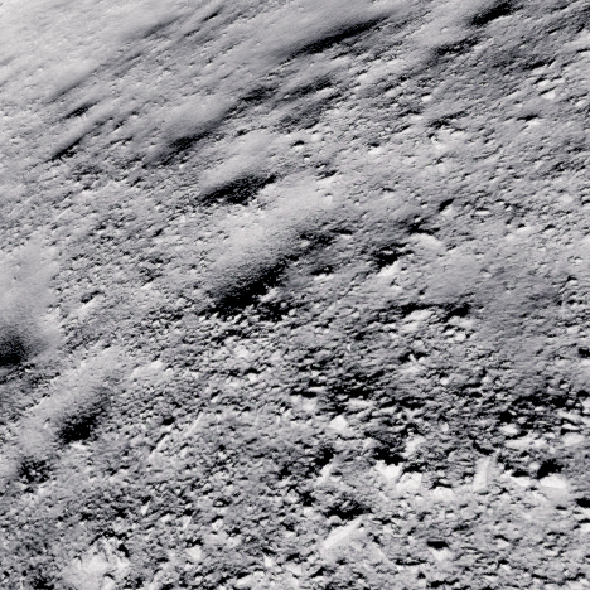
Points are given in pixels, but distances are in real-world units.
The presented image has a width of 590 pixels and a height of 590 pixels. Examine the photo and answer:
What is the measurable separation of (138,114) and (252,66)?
5.03 ft

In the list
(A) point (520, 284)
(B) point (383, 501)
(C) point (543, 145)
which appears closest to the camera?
(B) point (383, 501)

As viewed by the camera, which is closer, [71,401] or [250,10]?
[71,401]

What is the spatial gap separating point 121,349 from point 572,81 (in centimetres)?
322

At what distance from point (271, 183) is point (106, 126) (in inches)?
125

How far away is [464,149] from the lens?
255 cm

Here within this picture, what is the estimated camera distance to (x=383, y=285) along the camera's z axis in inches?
86.1

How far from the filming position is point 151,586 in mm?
1701

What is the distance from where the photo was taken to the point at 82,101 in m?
6.00

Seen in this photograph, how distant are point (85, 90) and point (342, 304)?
626 centimetres

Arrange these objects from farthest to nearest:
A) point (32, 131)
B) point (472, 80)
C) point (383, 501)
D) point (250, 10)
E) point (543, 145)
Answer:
point (32, 131) > point (250, 10) > point (472, 80) > point (543, 145) > point (383, 501)

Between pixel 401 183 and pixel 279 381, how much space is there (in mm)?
1449

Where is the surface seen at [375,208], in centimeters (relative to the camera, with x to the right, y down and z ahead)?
(48, -52, 256)

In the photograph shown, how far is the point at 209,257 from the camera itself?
9.45 ft

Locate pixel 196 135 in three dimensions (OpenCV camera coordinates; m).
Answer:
(-0.97, -1.54, 3.98)

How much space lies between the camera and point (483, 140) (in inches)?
99.6

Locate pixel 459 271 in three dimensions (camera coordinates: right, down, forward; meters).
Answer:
(0.80, -0.11, 2.06)

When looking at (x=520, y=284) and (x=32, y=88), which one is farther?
(x=32, y=88)

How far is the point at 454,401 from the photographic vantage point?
1695 mm

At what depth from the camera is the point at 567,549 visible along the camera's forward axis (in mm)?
1296

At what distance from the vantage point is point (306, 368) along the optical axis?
206 centimetres

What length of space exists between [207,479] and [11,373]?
6.89ft

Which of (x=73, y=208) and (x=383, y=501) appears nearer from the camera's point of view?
(x=383, y=501)
